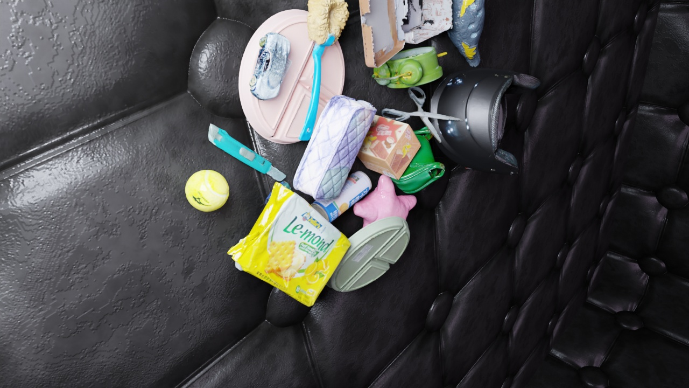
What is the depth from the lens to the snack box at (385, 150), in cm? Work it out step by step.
Opposite edges: (402, 122), (380, 173)
Physical span across the line of sight ≈ 11.8 cm
Span in the image = √((402 − 380)² + (173 − 122)²) = 56 px
Focal length ≈ 490 px
Depth = focal length × physical span ÷ span in the image = 490 × 11.8 ÷ 56 = 103.2 cm
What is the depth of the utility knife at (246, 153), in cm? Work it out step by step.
Opposite edges: (208, 130), (284, 180)
Physical span across the line of sight ≈ 15.5 cm
Span in the image = √((284 − 208)² + (180 − 130)²) = 91 px
Depth = focal length × physical span ÷ span in the image = 490 × 15.5 ÷ 91 = 83.5 cm
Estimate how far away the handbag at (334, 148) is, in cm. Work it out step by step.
Opposite edges: (360, 100), (315, 200)
Physical span across the line of sight ≈ 20.1 cm
Span in the image = √((360 − 315)² + (200 − 100)²) = 110 px
Depth = focal length × physical span ÷ span in the image = 490 × 20.1 ÷ 110 = 89.5 cm
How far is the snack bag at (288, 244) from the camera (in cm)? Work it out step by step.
Opposite edges: (255, 222), (334, 272)
Physical span across the line of sight ≈ 17.3 cm
Span in the image = √((334 − 255)² + (272 − 222)²) = 93 px
Depth = focal length × physical span ÷ span in the image = 490 × 17.3 ÷ 93 = 91.2 cm
